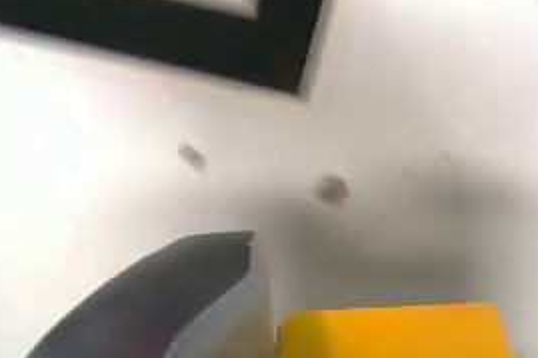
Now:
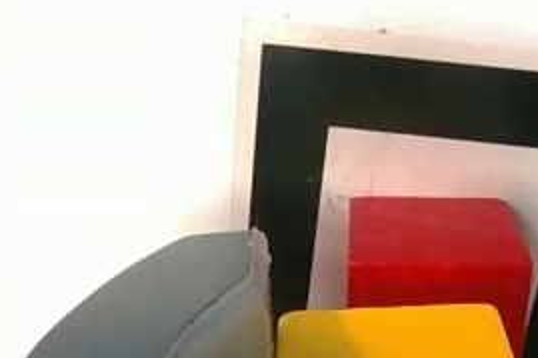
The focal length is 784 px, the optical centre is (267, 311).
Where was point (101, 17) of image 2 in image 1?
out of view
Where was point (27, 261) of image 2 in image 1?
out of view
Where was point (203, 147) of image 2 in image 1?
out of view
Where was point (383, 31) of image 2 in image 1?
out of view
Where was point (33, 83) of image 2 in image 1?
out of view
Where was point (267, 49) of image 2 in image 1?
out of view
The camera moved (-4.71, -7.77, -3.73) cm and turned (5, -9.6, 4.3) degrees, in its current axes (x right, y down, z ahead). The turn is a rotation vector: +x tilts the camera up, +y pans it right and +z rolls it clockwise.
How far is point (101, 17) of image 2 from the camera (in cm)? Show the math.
In image 1: out of view, so can't triangulate
Depth ~ 18.7 cm
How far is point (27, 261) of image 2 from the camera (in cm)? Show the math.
In image 1: out of view, so can't triangulate
Depth ~ 22.0 cm
